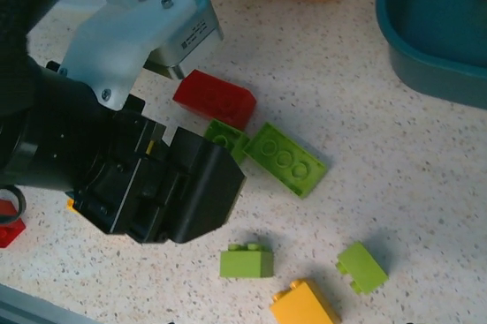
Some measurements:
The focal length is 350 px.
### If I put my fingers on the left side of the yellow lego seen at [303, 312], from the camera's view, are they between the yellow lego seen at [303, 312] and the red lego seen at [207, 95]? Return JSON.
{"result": "yes"}

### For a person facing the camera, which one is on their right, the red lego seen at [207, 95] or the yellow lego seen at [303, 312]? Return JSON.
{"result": "the red lego"}

